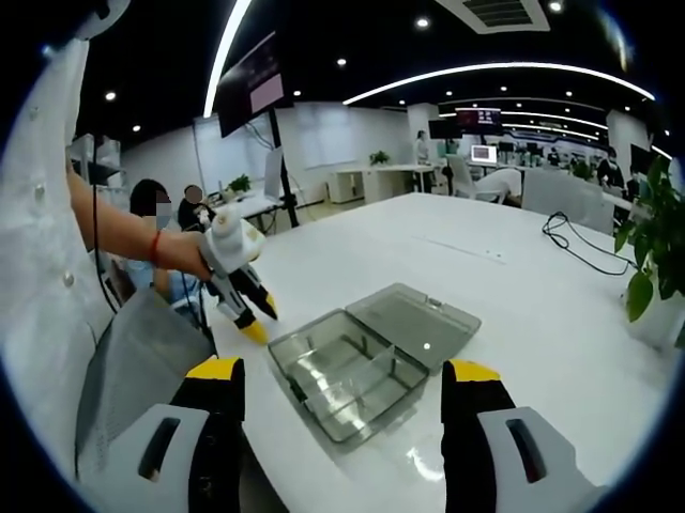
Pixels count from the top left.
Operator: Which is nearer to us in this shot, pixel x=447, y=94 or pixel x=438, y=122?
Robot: pixel x=438, y=122
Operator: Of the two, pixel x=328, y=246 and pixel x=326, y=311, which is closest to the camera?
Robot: pixel x=326, y=311
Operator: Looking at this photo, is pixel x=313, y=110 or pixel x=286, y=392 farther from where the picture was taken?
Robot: pixel x=313, y=110
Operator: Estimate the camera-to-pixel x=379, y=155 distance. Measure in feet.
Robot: 13.9
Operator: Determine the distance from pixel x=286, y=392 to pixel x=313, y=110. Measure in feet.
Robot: 19.3
